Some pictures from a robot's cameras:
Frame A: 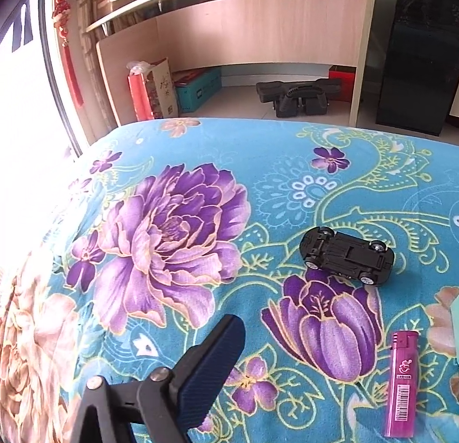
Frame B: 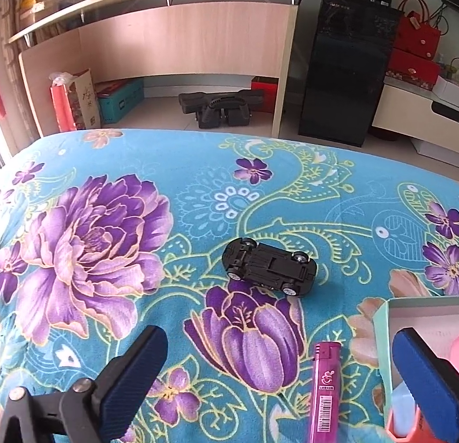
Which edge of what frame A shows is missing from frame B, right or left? left
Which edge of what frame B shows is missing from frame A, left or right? right
